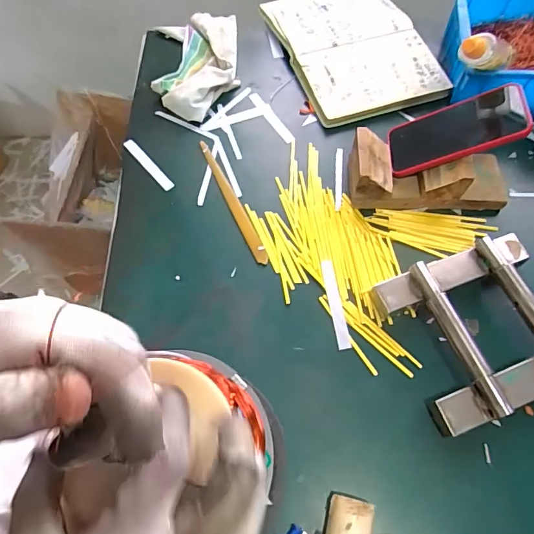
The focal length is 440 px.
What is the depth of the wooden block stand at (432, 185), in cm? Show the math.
Opposite edges: (347, 168), (500, 169)
Actual size: about 20.0 cm
Size in pixels = sqrt((500 - 347)^2 + (169 - 168)^2) = 153 px
Depth = focal length * actual size / size in pixels = 440 * 20.0 / 153 = 57.5 cm
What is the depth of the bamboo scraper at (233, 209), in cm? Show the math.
Opposite edges: (201, 140), (265, 265)
Actual size: about 18.9 cm
Size in pixels = sqrt((265 - 201)^2 + (265 - 140)^2) = 140 px
Depth = focal length * actual size / size in pixels = 440 * 18.9 / 140 = 59.4 cm
